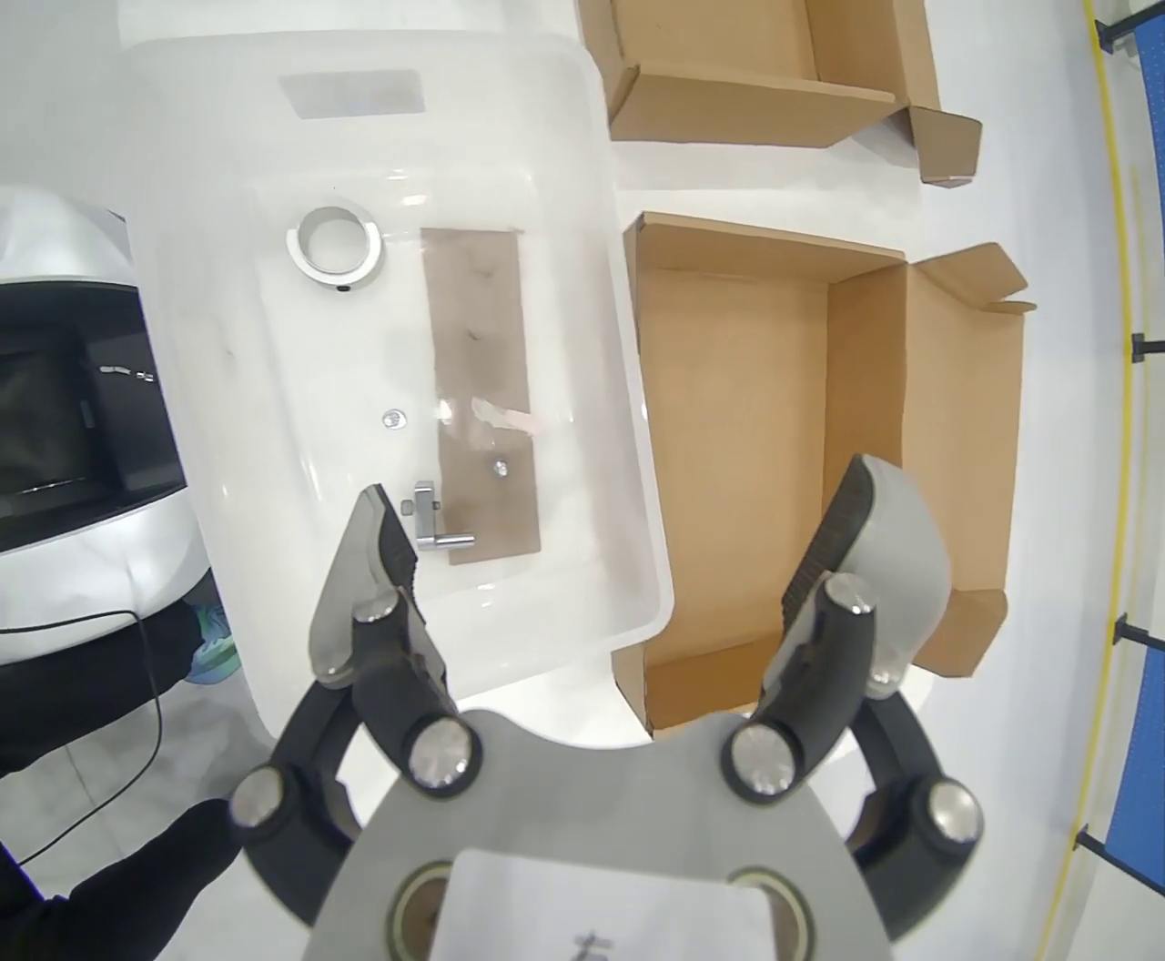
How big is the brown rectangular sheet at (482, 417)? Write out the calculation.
Actual size ≈ 21.4 cm
Edge pixels: (471, 231), (492, 559)
Size in pixels = √((492 - 471)² + (559 - 231)²) = 329 px
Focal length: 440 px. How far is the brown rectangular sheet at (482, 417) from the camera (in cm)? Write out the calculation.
Depth = focal length · actual size / size in pixels = 440 · 21.4 / 329 = 28.6 cm
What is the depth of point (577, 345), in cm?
29.9
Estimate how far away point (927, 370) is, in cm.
34.3
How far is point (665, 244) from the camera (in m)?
0.263
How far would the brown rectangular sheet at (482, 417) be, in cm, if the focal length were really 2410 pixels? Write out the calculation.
Depth = focal length · actual size / size in pixels = 2410 · 21.4 / 329 = 156.8 cm
